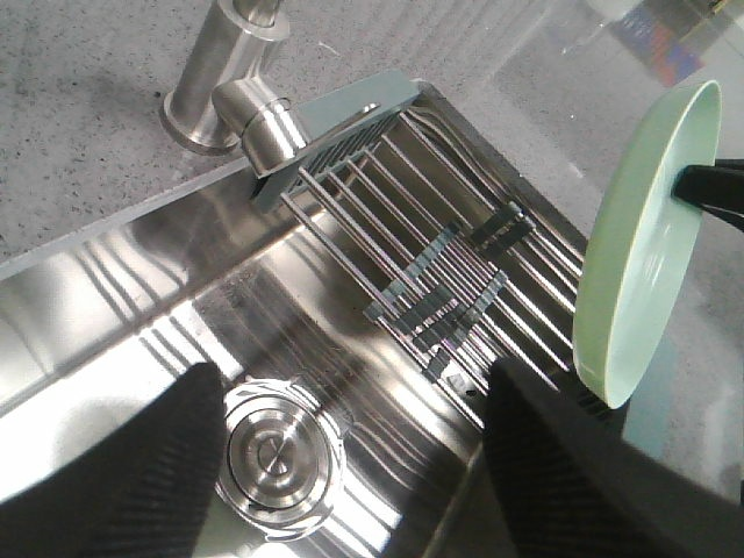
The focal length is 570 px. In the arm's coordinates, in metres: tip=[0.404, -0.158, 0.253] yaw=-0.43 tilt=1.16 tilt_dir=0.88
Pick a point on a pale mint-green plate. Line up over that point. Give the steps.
Pale mint-green plate: pixel (619, 256)
Spot straight below the gripper: below the picture
Gap right in the picture: about 0.138 m
Gap up in the picture: about 0.106 m
Picture right, in the arm's axes = (cos(yaw), sin(yaw)) = (cos(-0.43), sin(-0.43)) = (0.909, -0.417)
Picture up, in the arm's axes = (-sin(yaw), cos(yaw)) = (0.417, 0.909)
Move = gap right * picture right + gap up * picture up = 0.138 * (0.909, -0.417) + 0.106 * (0.417, 0.909) = (0.170, 0.039) m
Target = tip + move = (0.404, -0.158) + (0.170, 0.039) = (0.574, -0.119) m
Distance to move = sqrt(0.170^2 + 0.039^2) = 0.174 m
Lined up before the move (within 0.02 m)? 0.174 >= 0.02, so no
